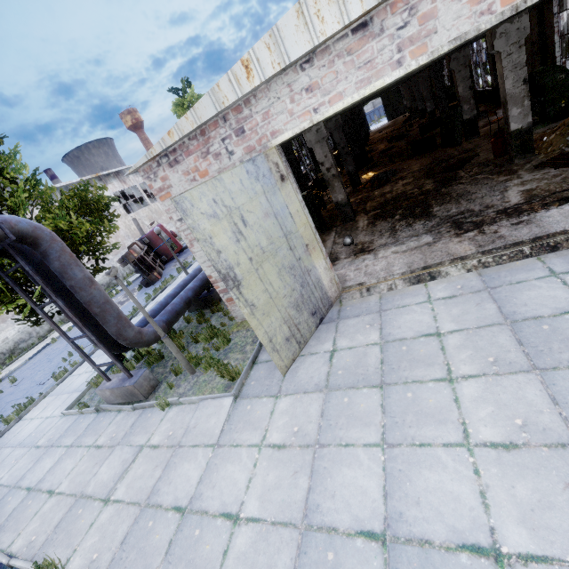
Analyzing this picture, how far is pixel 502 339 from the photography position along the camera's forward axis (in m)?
4.37

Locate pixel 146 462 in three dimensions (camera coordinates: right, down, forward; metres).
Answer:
(-2.72, 3.51, 5.60)

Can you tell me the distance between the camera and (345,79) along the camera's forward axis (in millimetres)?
5078

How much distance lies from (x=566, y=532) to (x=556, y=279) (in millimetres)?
3911

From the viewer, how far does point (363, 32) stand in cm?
469

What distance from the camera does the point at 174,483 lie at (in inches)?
192

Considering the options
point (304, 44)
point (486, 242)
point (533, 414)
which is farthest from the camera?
point (486, 242)

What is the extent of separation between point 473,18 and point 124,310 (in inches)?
763

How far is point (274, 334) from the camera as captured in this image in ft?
18.3

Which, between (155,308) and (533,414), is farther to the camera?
(155,308)

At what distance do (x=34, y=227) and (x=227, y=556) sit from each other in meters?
7.36

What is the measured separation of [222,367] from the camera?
6.65 m

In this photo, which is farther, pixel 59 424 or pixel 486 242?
pixel 59 424

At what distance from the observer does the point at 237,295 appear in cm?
500

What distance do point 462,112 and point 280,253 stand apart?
46.2 feet

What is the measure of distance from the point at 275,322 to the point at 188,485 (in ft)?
10.1

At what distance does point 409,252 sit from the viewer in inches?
301

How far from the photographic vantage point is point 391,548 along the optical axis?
116 inches

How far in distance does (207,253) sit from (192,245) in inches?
142

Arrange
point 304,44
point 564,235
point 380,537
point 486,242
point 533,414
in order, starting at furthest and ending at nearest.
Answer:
1. point 486,242
2. point 564,235
3. point 304,44
4. point 533,414
5. point 380,537

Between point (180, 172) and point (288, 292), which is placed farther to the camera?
point (180, 172)

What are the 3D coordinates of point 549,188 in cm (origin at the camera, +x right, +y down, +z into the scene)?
(669, -241, 717)

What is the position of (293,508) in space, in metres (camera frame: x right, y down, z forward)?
(0.12, 2.90, 3.69)
